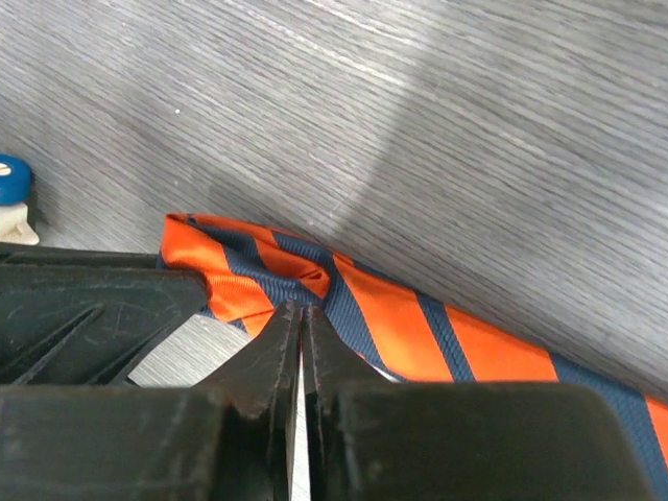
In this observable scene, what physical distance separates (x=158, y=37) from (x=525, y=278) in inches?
5.91

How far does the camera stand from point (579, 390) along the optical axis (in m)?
0.036

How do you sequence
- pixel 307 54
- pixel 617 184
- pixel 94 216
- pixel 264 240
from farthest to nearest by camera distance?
pixel 94 216 > pixel 264 240 > pixel 307 54 > pixel 617 184

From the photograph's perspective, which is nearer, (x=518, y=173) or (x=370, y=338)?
(x=518, y=173)

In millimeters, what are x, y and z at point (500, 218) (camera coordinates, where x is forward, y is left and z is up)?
(133, -48, 9)

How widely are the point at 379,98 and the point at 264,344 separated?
0.262 ft

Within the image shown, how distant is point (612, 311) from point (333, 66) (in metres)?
0.107

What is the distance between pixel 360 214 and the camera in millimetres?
153

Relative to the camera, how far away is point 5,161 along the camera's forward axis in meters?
0.223

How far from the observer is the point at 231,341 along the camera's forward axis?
21.1cm

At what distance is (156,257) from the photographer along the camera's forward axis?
0.161m

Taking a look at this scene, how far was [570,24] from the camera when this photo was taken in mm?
108

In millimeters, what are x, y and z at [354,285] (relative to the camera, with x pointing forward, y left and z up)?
(154, -7, -12)

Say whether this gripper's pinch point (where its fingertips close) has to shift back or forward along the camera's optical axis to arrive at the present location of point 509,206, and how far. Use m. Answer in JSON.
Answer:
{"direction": "back", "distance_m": 0.018}

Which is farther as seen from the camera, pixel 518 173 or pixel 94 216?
pixel 94 216

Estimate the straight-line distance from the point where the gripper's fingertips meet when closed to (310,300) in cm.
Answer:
0.7

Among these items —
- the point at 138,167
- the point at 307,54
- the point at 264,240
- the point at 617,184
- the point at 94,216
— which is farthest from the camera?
the point at 94,216

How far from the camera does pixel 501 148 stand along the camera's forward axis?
125mm

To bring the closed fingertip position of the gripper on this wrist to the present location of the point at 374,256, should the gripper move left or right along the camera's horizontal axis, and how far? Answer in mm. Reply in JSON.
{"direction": "right", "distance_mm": 25}

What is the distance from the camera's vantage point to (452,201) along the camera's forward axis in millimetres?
137

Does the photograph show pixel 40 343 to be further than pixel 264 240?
No

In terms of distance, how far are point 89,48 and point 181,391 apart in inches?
7.61

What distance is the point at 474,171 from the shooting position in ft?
0.430

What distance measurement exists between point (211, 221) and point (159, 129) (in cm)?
4.8

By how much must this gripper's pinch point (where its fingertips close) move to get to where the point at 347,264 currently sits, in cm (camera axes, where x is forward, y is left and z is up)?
(0.9, -1.6, 1.5)

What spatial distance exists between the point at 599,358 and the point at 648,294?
24 mm

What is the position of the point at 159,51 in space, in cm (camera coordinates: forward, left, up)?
(16.3, 6.5, 7.3)
